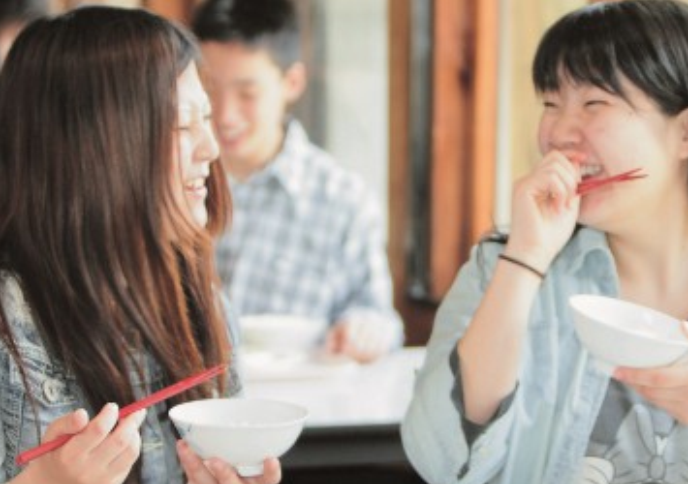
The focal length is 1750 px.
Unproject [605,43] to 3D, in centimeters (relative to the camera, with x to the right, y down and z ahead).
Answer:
(33, -25, 220)

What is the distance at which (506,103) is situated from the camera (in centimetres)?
420

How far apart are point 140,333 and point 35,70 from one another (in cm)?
33

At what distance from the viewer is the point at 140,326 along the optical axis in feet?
6.68

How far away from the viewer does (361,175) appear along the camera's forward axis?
5288 millimetres

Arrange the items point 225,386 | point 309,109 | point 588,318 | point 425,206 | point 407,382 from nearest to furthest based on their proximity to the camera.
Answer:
point 588,318
point 225,386
point 407,382
point 425,206
point 309,109

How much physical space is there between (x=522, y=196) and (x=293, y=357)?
1.40m

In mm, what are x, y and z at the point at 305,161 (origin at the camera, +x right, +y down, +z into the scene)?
(-93, -193, 4211)

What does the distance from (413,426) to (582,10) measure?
580mm

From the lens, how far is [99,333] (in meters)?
2.01

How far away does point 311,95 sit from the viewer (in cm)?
560

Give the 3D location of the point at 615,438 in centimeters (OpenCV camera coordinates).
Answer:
(34, 25, 219)

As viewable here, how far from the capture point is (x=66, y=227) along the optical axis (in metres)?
2.02

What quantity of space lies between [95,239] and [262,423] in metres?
0.34

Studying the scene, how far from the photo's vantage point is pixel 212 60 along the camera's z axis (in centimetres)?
403

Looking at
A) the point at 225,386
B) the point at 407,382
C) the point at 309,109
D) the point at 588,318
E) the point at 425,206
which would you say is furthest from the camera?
the point at 309,109

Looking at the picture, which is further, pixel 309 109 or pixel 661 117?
pixel 309 109

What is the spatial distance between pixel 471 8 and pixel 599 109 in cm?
218

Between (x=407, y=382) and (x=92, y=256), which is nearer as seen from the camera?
(x=92, y=256)

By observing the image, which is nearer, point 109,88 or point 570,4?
point 109,88

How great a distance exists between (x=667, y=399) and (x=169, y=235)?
605 millimetres

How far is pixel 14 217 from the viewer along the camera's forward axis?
203 centimetres

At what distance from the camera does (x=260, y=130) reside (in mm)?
4080
